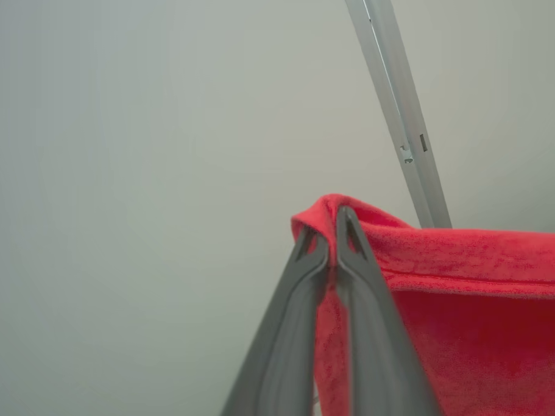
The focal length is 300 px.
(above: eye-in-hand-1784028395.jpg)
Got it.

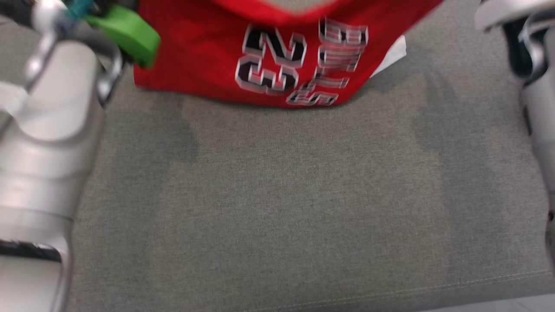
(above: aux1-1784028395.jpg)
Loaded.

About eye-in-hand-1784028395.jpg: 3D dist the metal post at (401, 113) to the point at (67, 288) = 0.630 m
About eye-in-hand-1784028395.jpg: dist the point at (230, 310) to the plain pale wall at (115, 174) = 0.299 m
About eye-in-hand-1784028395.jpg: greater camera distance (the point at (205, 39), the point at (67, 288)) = The point at (67, 288)
